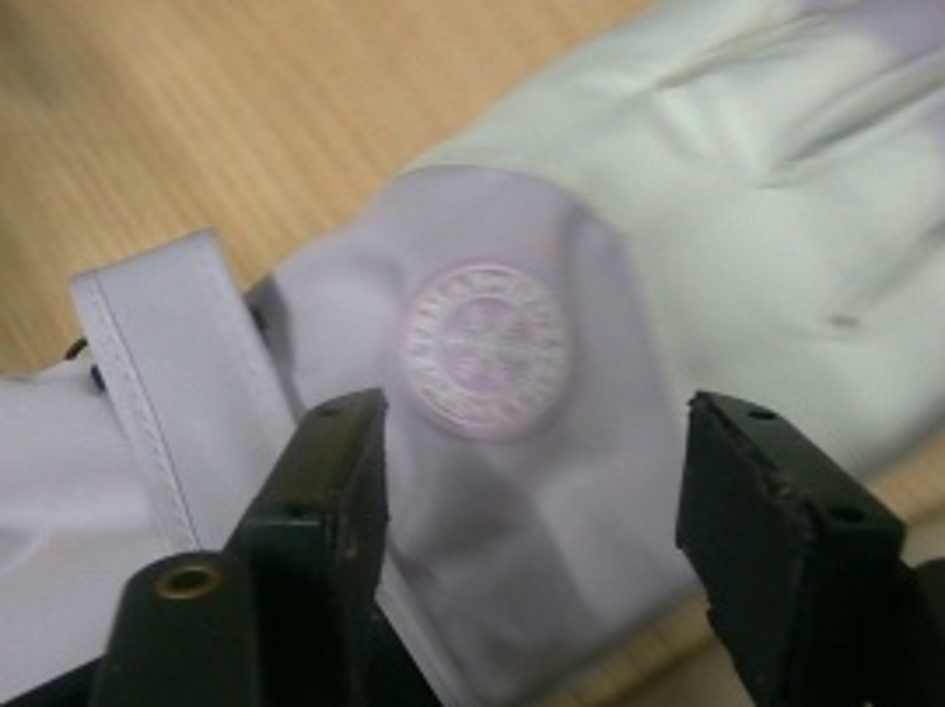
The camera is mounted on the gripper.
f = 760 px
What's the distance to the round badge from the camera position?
About 10.7 centimeters.

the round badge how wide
About 2.4 centimeters.

